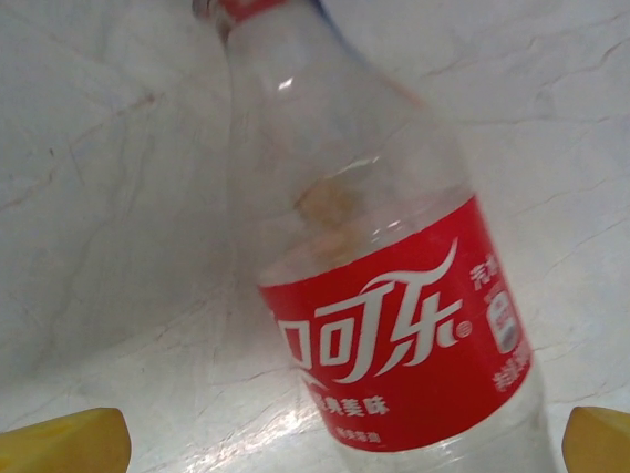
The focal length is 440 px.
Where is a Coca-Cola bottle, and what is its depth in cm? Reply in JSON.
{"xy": [367, 248], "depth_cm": 8.7}
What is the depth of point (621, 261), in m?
0.18
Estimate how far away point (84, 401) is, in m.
0.13
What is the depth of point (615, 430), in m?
0.08
